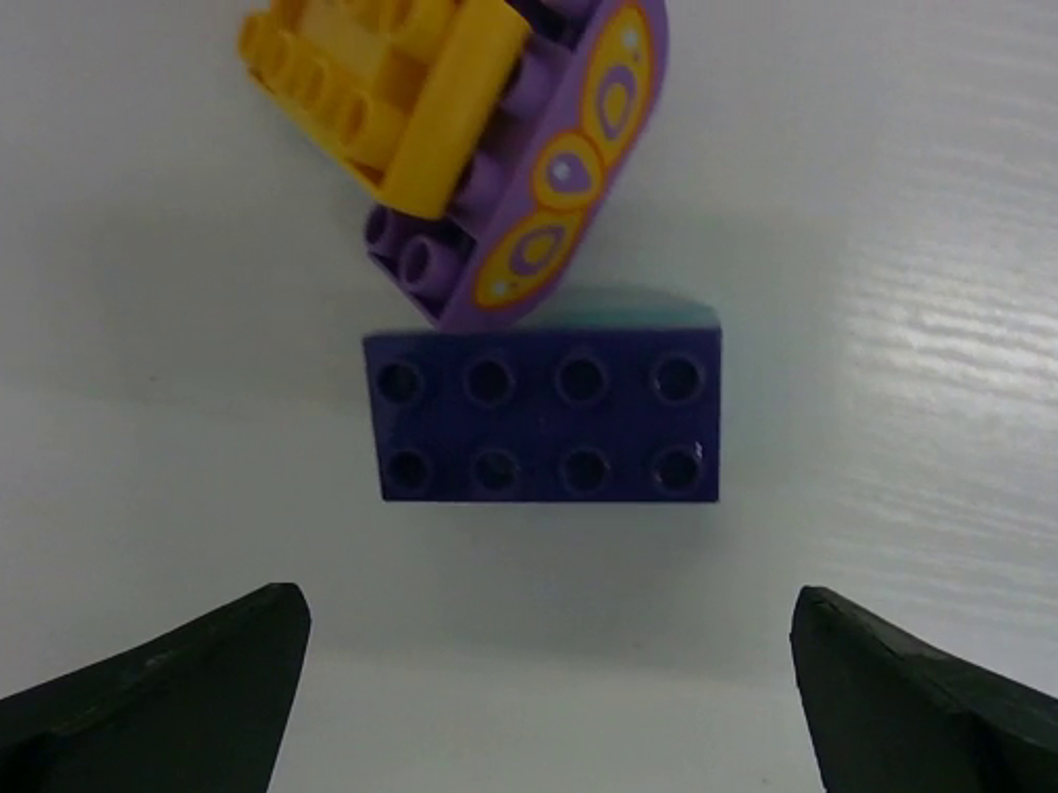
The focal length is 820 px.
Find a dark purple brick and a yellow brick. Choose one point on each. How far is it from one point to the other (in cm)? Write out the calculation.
Dark purple brick: at (542, 423), depth ≈ 14.6 cm
Yellow brick: at (394, 94), depth ≈ 11.9 cm
Gap across the image ≈ 5.0 cm
Depth gap = 14.6 - 11.9 = 2.7 cm
Distance = √(gap across the image² + depth gap²) = √(5.0² + 2.7²) = 5.7 cm
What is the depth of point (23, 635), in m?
0.22
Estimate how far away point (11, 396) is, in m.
0.19
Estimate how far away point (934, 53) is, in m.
0.14
